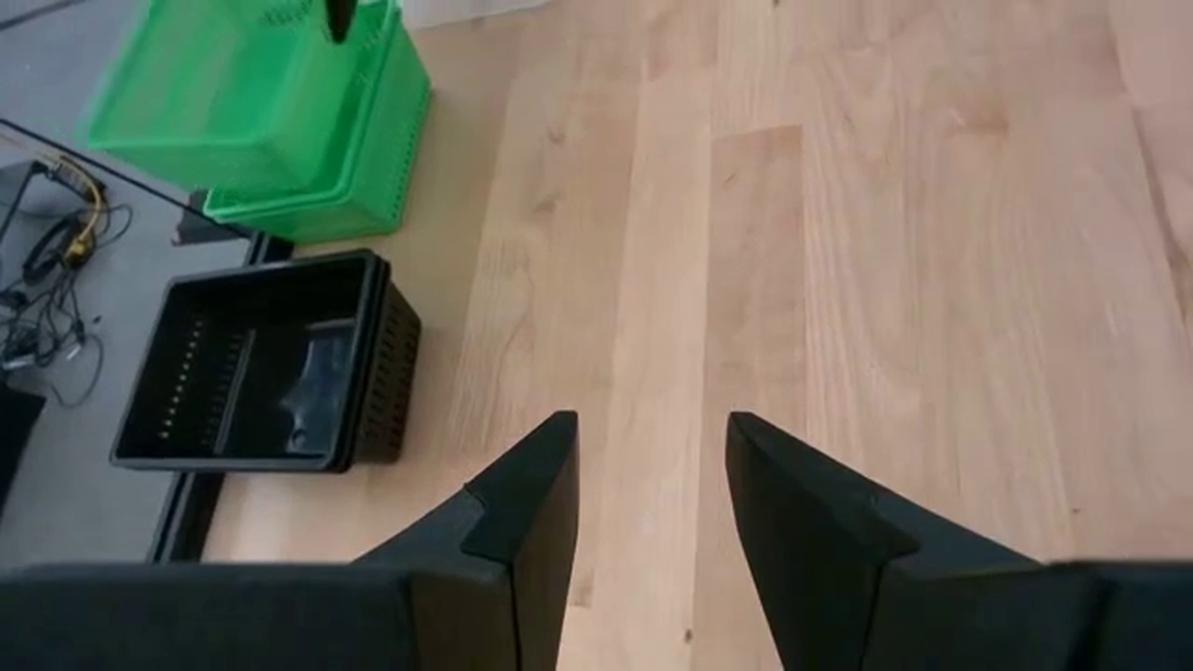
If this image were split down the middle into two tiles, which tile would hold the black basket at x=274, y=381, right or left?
Left.

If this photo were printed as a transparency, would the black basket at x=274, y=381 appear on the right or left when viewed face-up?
Left.

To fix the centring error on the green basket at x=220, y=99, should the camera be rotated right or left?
Left.

